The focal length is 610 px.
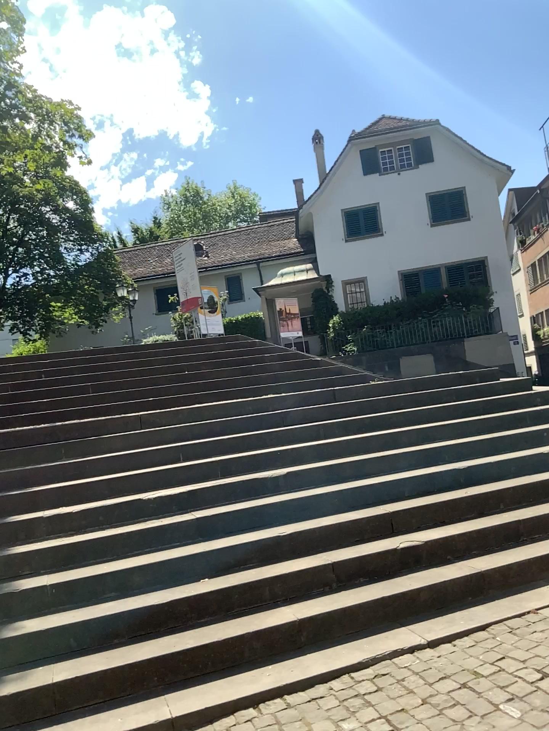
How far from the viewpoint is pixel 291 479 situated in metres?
4.80

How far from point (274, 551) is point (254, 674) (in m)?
1.00

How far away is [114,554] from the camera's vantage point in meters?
3.79

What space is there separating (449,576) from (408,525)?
0.55 m

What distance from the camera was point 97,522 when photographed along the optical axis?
4129mm

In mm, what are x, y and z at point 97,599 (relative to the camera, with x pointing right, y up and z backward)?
(-993, -1318, -3396)

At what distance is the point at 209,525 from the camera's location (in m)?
4.12

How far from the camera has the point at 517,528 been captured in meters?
4.22

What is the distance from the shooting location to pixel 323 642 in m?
3.14

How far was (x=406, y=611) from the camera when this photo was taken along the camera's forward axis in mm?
3365

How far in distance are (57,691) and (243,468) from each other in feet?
7.80

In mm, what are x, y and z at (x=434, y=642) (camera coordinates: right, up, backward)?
(790, -1388, -3029)

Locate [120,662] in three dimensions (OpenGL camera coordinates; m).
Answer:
(-0.75, -1.45, -2.96)

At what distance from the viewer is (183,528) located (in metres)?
4.08

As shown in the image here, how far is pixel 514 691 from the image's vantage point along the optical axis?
2.52 m
